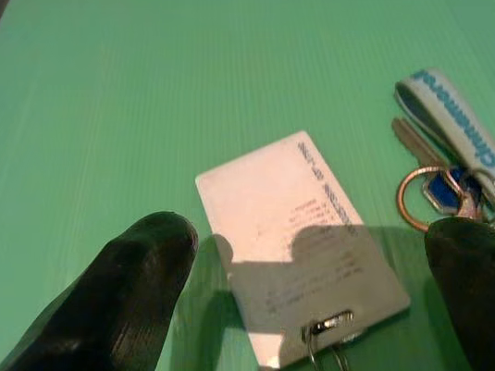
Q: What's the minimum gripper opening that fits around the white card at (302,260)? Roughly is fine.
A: Around 5 centimeters across.
